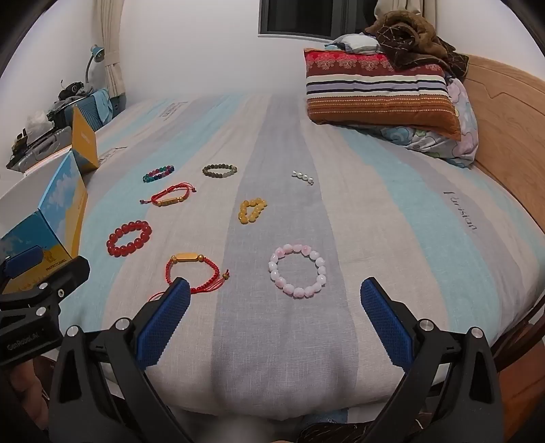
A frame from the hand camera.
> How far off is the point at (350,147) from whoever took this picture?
Around 60.0 cm.
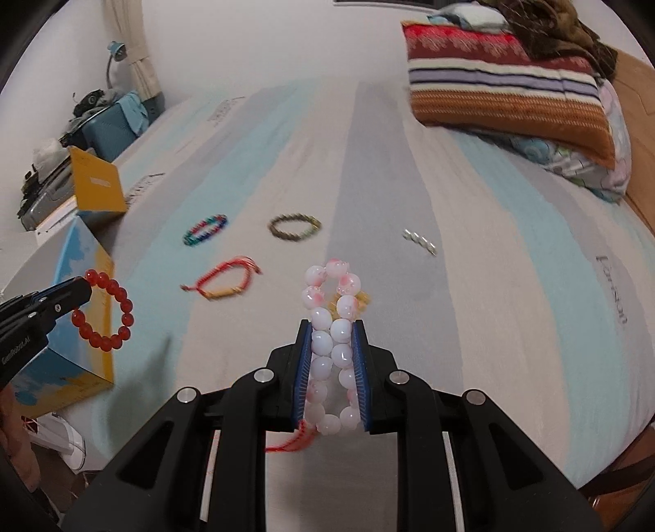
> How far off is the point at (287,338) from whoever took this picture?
Around 24.1 cm.
